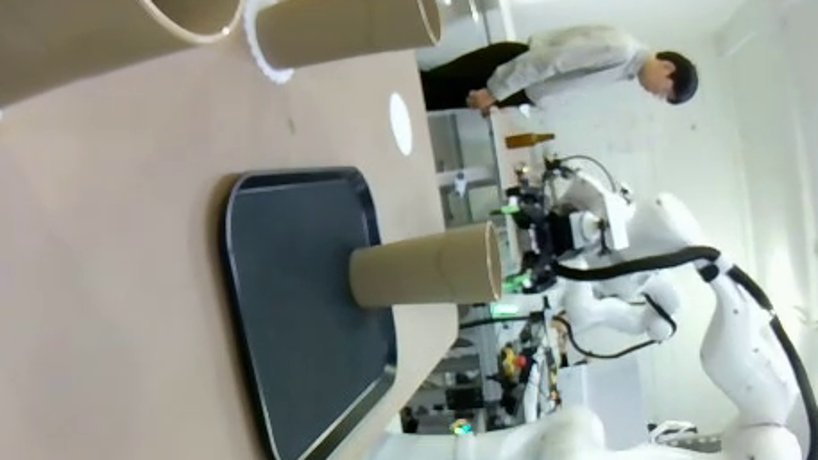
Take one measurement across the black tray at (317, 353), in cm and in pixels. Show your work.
Physical span ≈ 26.0 cm
Edges: (287, 171), (334, 446)
Apparent span = √((334 − 287)² + (446 − 171)²) = 279 px
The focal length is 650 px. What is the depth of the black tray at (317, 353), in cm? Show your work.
Depth = focal length × physical span ÷ apparent span = 650 × 26.0 ÷ 279 = 60.6 cm
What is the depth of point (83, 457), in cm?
32.7
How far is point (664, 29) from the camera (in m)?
3.958
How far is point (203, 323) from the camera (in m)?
0.452
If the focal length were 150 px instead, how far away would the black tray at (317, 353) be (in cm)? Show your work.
Depth = focal length × physical span ÷ apparent span = 150 × 26.0 ÷ 279 = 14.0 cm
